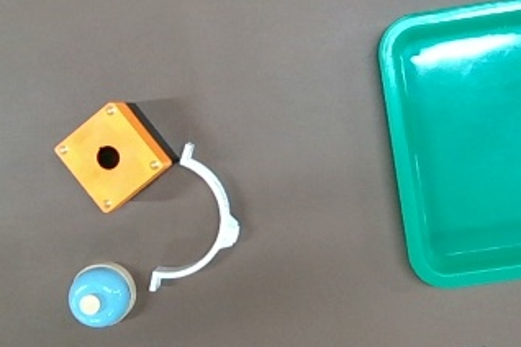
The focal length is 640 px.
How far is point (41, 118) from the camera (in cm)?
64.8
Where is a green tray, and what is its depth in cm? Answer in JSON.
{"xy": [500, 207], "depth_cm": 62.8}
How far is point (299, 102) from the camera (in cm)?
63.5
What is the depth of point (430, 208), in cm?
63.2
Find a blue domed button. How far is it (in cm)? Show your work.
Pixel: (104, 288)
Edge pixels: (69, 295), (135, 295)
Size in the image = 135 − 69 = 66 px
Actual size ≈ 6.2 cm
Distance from the camera = focal length × actual size / size in the image = 640 × 6.2 / 66 = 60.1 cm
